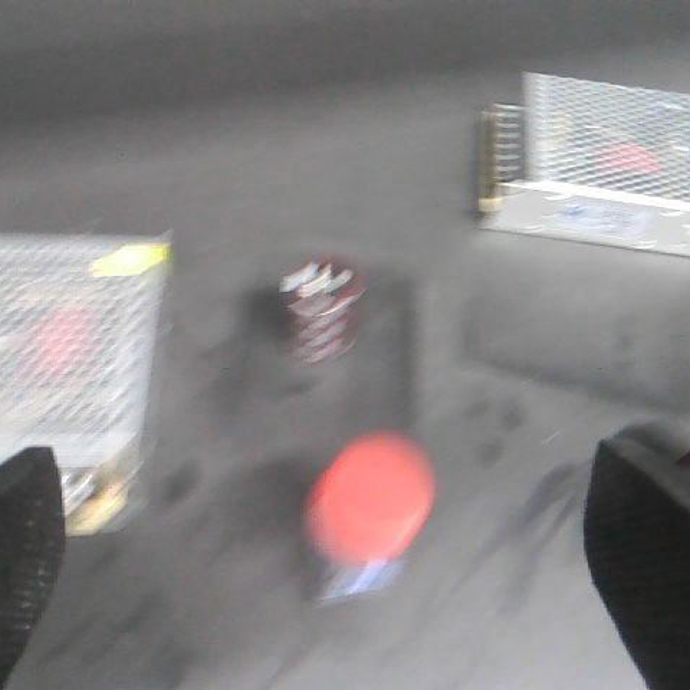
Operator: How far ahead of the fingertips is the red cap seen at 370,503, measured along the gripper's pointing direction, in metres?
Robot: Still 0.110 m.
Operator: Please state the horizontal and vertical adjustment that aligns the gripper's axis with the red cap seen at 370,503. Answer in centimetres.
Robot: Go 1.7 cm right and 8.4 cm down.
